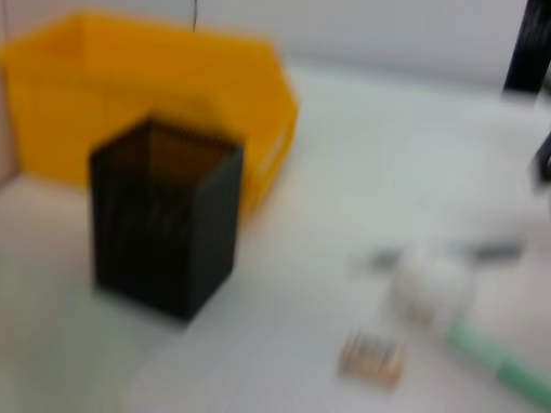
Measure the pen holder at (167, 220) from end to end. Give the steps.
Real size ≈ 12.1 cm
Edges: (152, 309), (170, 123)
Size in the image = √((170 - 152)² + (309 - 123)²) = 187 px
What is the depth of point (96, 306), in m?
0.436
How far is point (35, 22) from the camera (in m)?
0.567
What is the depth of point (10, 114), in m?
0.540
